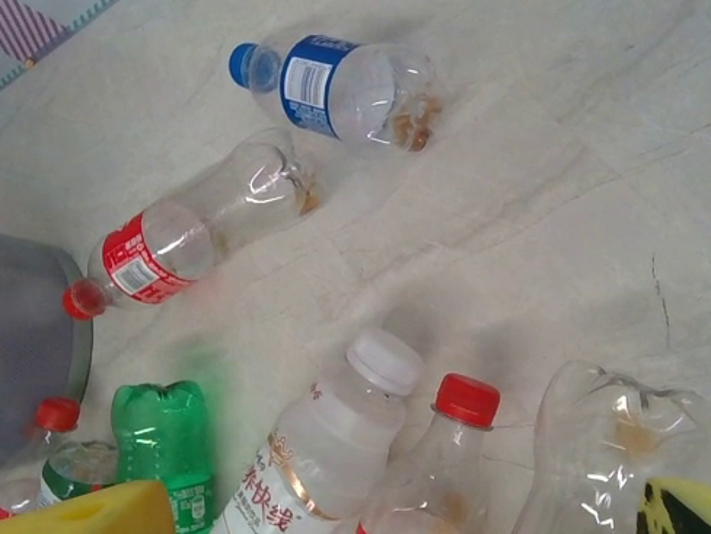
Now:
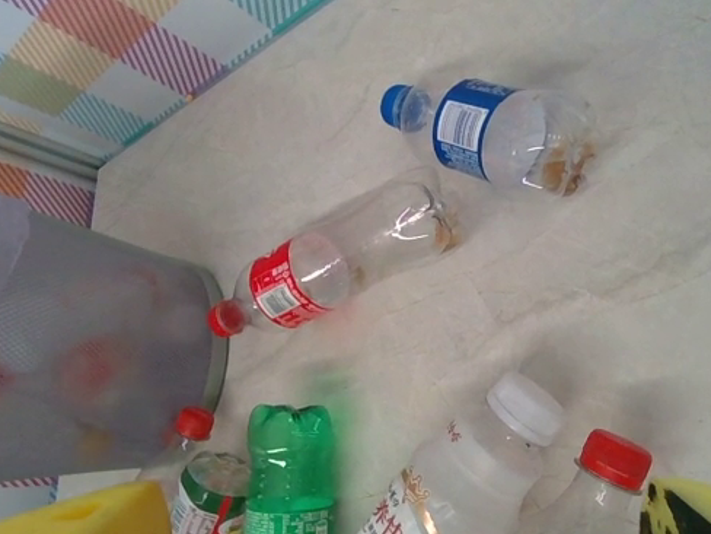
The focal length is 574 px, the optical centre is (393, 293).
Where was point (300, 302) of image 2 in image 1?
[159, 275]
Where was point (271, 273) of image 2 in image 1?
[124, 247]
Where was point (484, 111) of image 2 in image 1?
[328, 67]
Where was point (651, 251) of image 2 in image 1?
[496, 201]
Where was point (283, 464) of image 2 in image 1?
[151, 444]
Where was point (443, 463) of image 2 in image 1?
[306, 421]
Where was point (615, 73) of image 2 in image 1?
[457, 29]
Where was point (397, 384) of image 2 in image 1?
[266, 351]
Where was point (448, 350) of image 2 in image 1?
[314, 313]
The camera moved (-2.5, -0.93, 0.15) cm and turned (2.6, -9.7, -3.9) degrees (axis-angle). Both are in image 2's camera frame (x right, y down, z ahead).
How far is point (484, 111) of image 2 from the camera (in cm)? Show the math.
Match in image 1: (328, 67)
Lens distortion: small
Corrected for the turn = (328, 67) rotated by (-2.6, 9.7, 3.9) degrees = (440, 97)
Parallax in x = 440 - 484 = -44 px
Pixels from centre = 440 - 393 = 47 px
Depth = (focal length × move right - pixels from centre × move ahead) / parallax = (574 × (-2.5) - 47 × 0.15) / (-44) = (-1435 - 7.05) / (-44) = -1442.05 / (-44) = 32.8 cm
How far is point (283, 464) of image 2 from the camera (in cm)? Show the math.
Match in image 1: (151, 444)
Lens distortion: small
Corrected for the turn = (151, 444) rotated by (-2.6, 9.7, 3.9) degrees = (247, 450)
Parallax in x = 247 - 283 = -36 px
Pixels from centre = 247 - 393 = -146 px
Depth = (focal length × move right - pixels from centre × move ahead) / parallax = (574 × (-2.5) - (-146) × 0.15) / (-36) = (-1435 - (-21.9)) / (-36) = -1413.1 / (-36) = 39.3 cm
